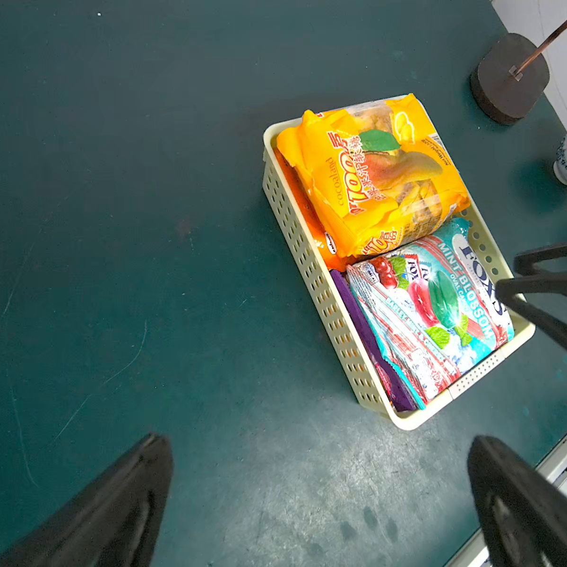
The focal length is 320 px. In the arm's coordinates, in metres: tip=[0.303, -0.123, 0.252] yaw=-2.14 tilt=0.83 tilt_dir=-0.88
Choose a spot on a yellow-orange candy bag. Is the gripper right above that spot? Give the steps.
Yellow-orange candy bag: at (368, 156)
Going straight down, the gripper lands at: (244, 405)
Gap right in the picture ≈ 0.088 m
Gap up in the picture ≈ 0.206 m
Picture right, in the arm's axes = (cos(yaw), sin(yaw)) = (cos(-2.14), sin(-2.14)) = (-0.539, -0.842)
Picture up, in the arm's axes = (-sin(yaw), cos(yaw)) = (0.842, -0.539)
Move = gap right × picture right + gap up × picture up = 0.088 × (-0.539, -0.842) + 0.206 × (0.842, -0.539) = (0.126, -0.185) m
New position = tip + move = (0.303, -0.123) + (0.126, -0.185) = (0.429, -0.308) m
Distance to move = √(0.126² + (-0.185)²) = 0.224 m
Lined up (within 0.02 m)? 0.224 ≥ 0.02, so no
